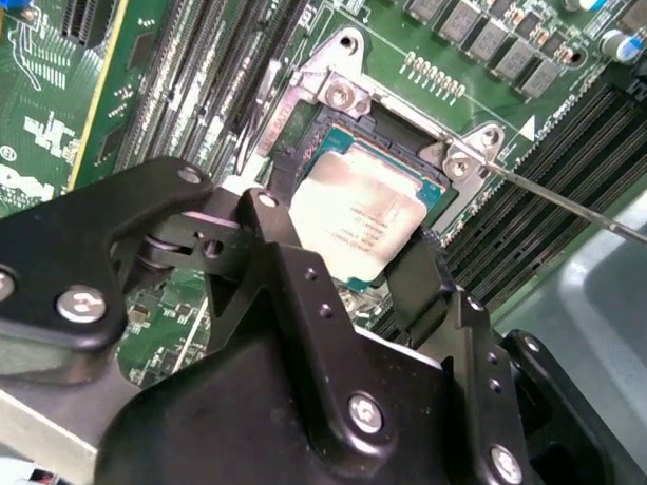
How far away does the spot at (603, 169) sit from the point where this was shot? [millimetres] Number only.
143
For the spot at (399, 119) and the spot at (558, 284), whose distance to the camera is larger?
spot at (558, 284)
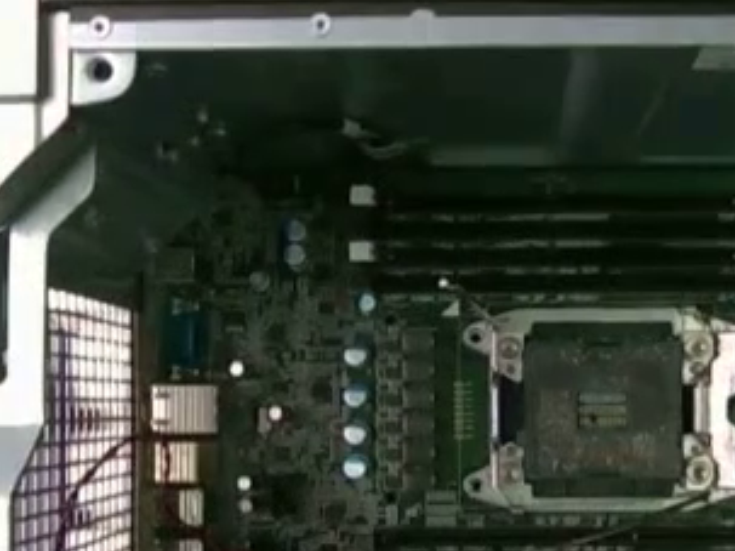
How far away does the spot at (665, 132) sit from the point where this was shot? [millimetres] Number only.
320
For the spot at (219, 503) and the spot at (192, 88), whose distance to the camera is larger?
spot at (219, 503)
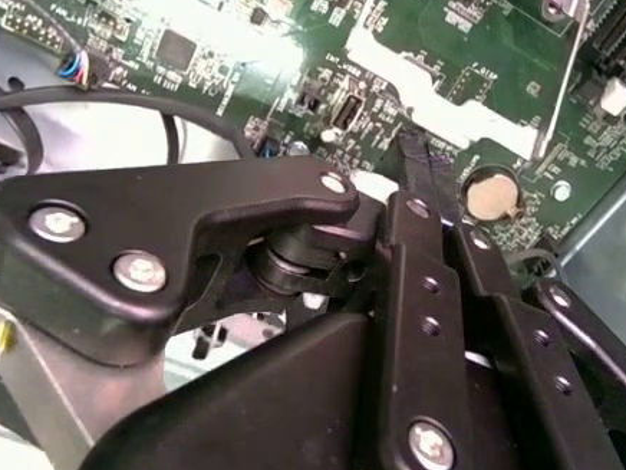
How far away does the spot at (593, 176) sit from the point where this was shot? [millimetres] Number only.
205
For the spot at (105, 315) and the spot at (613, 134), whose distance to the camera is larger?
spot at (613, 134)
